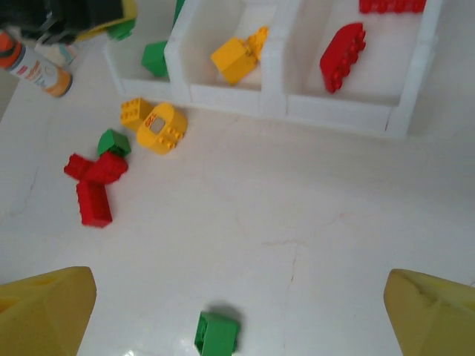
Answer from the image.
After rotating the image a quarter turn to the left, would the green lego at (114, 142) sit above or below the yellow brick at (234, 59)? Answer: below
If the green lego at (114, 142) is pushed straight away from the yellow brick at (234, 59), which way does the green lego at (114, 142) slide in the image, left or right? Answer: left
